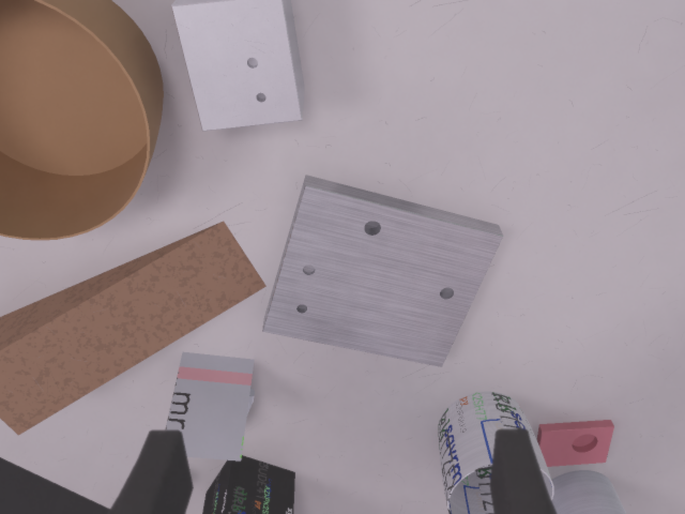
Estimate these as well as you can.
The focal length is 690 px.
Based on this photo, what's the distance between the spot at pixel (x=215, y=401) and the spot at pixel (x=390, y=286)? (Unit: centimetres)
14.5

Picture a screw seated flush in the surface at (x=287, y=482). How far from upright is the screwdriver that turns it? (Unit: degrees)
90

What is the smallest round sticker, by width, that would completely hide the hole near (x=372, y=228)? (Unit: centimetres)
1.1

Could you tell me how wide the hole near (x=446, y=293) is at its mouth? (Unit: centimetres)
1.0

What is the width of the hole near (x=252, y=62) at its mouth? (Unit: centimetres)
0.5

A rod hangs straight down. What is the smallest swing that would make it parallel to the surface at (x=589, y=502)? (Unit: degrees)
1

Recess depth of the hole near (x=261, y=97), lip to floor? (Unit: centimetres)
0.6

